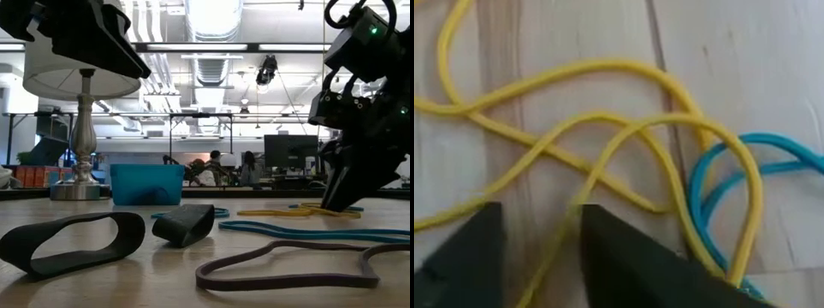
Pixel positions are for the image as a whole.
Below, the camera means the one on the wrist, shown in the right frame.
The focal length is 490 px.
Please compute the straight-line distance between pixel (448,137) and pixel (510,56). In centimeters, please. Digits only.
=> 2.3
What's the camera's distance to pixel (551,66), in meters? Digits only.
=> 0.107
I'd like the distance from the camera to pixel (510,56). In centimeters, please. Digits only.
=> 10.5
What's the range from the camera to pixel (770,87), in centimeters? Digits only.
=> 11.8
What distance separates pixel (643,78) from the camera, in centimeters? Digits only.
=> 11.2
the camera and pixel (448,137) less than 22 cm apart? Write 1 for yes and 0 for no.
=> 1
